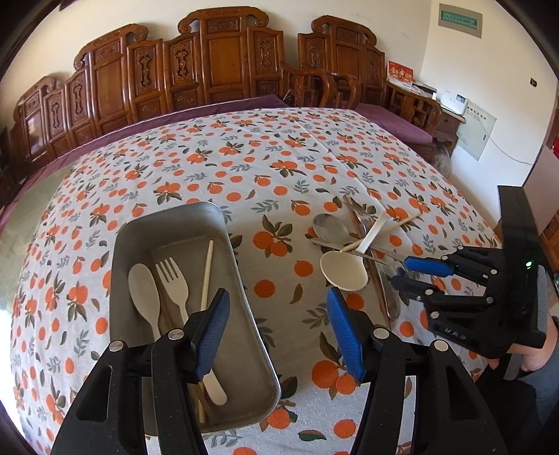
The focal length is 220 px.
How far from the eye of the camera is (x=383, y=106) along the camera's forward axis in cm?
125.2

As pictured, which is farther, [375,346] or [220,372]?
[220,372]

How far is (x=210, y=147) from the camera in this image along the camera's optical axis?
412mm

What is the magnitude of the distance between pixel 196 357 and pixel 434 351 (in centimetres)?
9.2

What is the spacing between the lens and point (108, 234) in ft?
0.817

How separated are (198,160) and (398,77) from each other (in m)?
1.742

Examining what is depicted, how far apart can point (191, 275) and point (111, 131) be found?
1.295 meters

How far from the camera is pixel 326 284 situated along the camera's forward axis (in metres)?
0.224

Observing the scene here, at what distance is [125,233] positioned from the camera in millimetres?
189

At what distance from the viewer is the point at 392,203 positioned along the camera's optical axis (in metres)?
0.322

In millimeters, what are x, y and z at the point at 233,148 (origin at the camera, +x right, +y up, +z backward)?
(-94, 184, -408)

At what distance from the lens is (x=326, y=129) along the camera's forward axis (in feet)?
1.657

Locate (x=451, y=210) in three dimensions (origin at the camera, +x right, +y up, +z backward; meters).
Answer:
(0.350, 0.057, -0.332)

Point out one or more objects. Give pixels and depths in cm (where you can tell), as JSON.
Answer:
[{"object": "cloth", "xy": [279, 164], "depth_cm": 37.0}, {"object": "cream fork", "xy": [174, 283], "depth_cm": 19.9}, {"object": "metal tray", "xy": [236, 280]}, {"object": "carved wooden bench", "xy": [216, 63], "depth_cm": 87.0}, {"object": "chopstick", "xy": [208, 273], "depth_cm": 21.9}, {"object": "cream spoon", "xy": [143, 290], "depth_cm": 18.6}]

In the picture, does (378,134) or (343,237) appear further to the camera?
(378,134)

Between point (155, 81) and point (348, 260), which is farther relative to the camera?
point (155, 81)

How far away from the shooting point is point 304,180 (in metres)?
0.342

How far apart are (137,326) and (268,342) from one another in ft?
0.437
